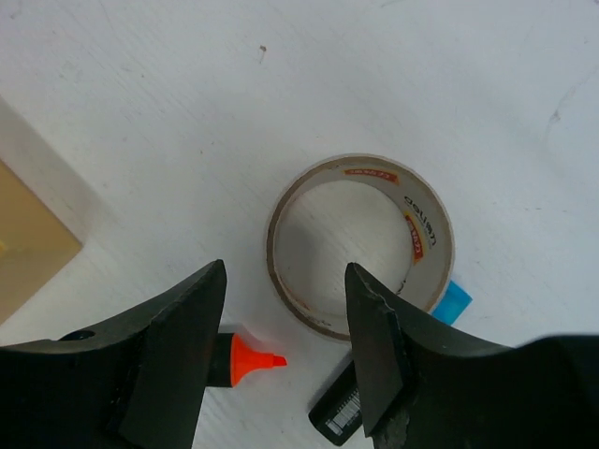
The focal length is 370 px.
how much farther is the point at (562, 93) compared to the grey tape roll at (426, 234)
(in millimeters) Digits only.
32
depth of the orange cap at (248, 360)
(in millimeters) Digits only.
187
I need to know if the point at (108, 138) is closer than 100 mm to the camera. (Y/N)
N.
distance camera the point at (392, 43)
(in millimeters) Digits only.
208
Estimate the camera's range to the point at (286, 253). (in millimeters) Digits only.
201
